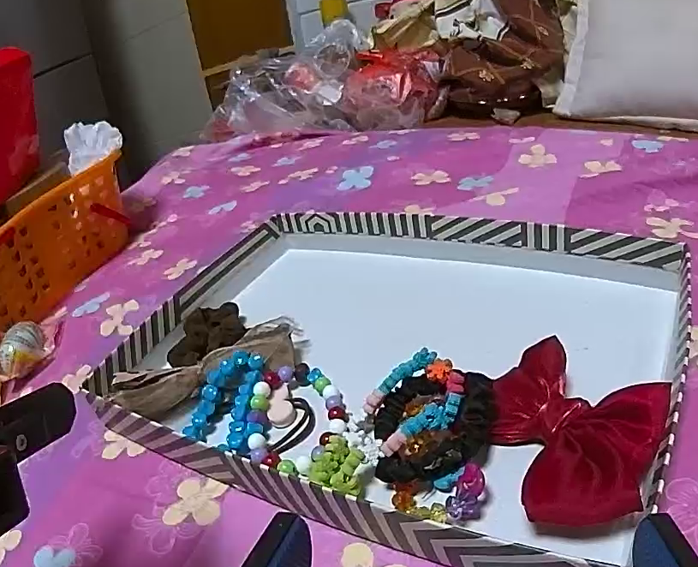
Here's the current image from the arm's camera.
Find the depth of the brown scrunchie at pixel (x=213, y=325). (Unit: inches)
14.2 inches from the camera.
Does the red velvet bow at pixel (x=588, y=441) fall at a range of less than 10 inches from the camera? (Y/N)
Y
The shallow striped box at pixel (x=451, y=229) vs the tan bow at pixel (x=186, y=387), which is nearer the lens?
I'd say the tan bow.
Please tell me the depth of the spot at pixel (x=112, y=55) as seen from the camera. (Unit: inches)
The camera is 61.4 inches from the spot at pixel (x=112, y=55).
What's the camera depth reading for the spot at pixel (x=431, y=485)? (Unit: inches)
8.5 inches or so.
What's the range from the camera to the orange basket at pixel (x=23, y=257)? (Unit: inches)
Approximately 19.9 inches.
What's the 3D distance the red velvet bow at pixel (x=588, y=441) to the orange basket at pixel (x=23, y=257)? (Unit: inches)
22.3 inches
what depth is the spot at pixel (x=119, y=227) at
(Unit: inches)
I'd estimate 24.5 inches.
